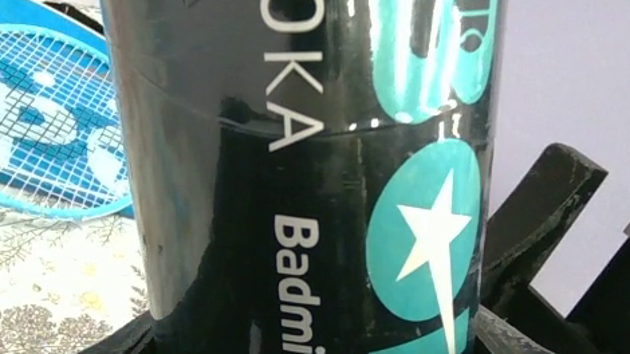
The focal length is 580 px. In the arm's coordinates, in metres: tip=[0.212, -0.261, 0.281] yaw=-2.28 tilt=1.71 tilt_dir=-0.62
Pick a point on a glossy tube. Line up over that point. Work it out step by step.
Glossy tube: pixel (304, 27)
Where the gripper would land: below the picture
Gap right in the picture ≈ -0.049 m
Gap up in the picture ≈ -0.033 m (measured in the arm's xy plane; from this camera angle, the point appears above the landing spot)
Picture right, in the arm's axes = (cos(yaw), sin(yaw)) = (cos(-2.28), sin(-2.28)) = (-0.651, -0.759)
Picture up, in the arm's axes = (-sin(yaw), cos(yaw)) = (0.759, -0.651)
Move = gap right * picture right + gap up * picture up = -0.049 * (-0.651, -0.759) + (-0.033) * (0.759, -0.651) = (0.007, 0.059) m
New position = tip + move = (0.212, -0.261) + (0.007, 0.059) = (0.219, -0.202) m
Length of the move = sqrt(0.007^2 + 0.059^2) = 0.059 m
Lined up to begin with (within 0.02 m)? 0.059 >= 0.02, so no
